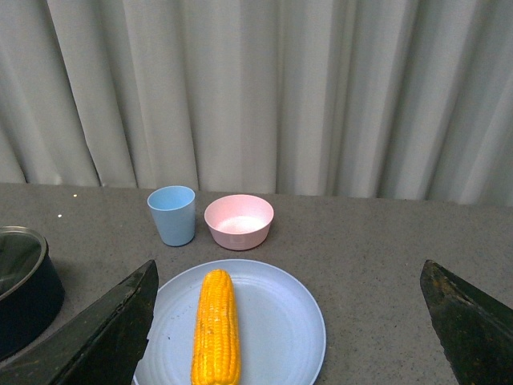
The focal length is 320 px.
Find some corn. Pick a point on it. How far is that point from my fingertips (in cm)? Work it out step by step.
Where the fingertips would meet: pixel (281, 268), depth ≈ 10.0 cm
Corn: pixel (216, 353), depth ≈ 32.1 cm
Forward = object depth − fingertip depth = 32.1 − 10.0 = 22.1 cm
Right of the fingertips ≈ -4.8 cm
Down from the fingertips ≈ 13.6 cm
Straight-line distance = √(forward² + right² + down²) = √(22.1² + (-4.8)² + 13.6²) = 26.4 cm
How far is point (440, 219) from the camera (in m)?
0.61
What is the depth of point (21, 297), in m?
0.36
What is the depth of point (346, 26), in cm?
54.7
